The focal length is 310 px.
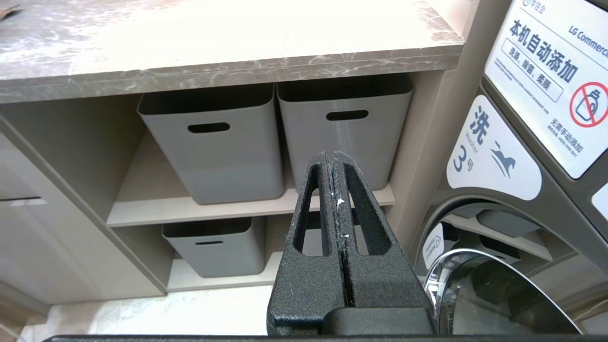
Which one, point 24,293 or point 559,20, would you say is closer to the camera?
point 559,20

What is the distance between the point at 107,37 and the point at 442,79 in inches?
20.54

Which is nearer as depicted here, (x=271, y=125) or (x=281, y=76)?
(x=281, y=76)

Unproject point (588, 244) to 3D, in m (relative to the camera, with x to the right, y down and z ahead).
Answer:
(0.227, 0.060, 0.241)

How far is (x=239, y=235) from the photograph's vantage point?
2.780ft

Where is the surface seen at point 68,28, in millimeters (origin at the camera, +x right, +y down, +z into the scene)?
(-393, -236, 512)

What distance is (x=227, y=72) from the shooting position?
1.386 feet

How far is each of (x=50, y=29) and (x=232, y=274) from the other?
0.826m

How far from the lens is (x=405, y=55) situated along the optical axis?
1.380 ft

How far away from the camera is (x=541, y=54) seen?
0.886ft

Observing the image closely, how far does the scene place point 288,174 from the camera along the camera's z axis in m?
0.823

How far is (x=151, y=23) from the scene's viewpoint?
1.691 ft

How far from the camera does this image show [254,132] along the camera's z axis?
59.1 centimetres

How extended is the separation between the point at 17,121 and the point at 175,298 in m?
0.746

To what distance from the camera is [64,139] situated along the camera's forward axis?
0.635 metres

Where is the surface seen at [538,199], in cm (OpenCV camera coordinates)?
(22.3, 2.9, 28.9)

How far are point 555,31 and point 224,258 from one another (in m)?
0.921

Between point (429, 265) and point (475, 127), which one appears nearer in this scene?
point (475, 127)

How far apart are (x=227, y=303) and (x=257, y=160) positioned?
24.78 inches

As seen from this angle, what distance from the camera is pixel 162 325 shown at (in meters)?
0.995

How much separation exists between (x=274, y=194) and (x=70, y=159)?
0.444 metres

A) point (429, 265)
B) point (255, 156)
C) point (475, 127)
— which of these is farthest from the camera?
point (255, 156)

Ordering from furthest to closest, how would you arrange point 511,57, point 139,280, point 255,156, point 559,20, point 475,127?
1. point 139,280
2. point 255,156
3. point 475,127
4. point 511,57
5. point 559,20
